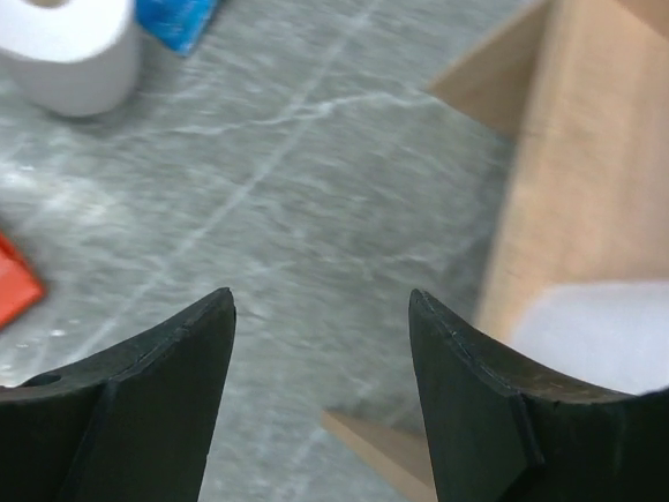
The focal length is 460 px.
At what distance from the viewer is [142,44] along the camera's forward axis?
422 millimetres

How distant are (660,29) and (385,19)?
27.5 centimetres

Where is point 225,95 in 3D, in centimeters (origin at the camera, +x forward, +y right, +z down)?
(44.5, -10.8, -15.4)

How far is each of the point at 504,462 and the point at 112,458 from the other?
59 millimetres

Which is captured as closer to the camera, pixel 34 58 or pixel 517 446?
pixel 517 446

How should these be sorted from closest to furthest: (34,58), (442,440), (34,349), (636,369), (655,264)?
(442,440) < (636,369) < (34,58) < (655,264) < (34,349)

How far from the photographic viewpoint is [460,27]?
552mm

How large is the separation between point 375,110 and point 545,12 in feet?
0.626

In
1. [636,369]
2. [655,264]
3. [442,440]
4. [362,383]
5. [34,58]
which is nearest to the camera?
[442,440]

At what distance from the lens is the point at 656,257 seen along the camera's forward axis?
327mm

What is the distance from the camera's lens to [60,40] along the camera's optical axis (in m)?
0.307

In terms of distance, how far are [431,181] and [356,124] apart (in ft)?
0.357

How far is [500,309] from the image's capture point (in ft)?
0.908

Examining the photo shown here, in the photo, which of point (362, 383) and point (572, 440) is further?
point (362, 383)

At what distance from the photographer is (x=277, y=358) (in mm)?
442

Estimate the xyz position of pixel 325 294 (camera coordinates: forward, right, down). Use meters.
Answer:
(0.464, -0.009, 0.045)

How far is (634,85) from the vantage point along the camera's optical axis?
1.102ft

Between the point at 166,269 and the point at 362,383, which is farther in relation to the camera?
the point at 362,383

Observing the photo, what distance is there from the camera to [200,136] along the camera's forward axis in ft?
1.424

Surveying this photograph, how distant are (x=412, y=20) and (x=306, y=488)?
20.68 inches

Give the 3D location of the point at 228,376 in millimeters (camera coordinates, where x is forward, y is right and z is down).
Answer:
(425, -99, 118)

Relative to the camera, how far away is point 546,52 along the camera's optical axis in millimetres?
322

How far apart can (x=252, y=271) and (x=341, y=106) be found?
0.664ft
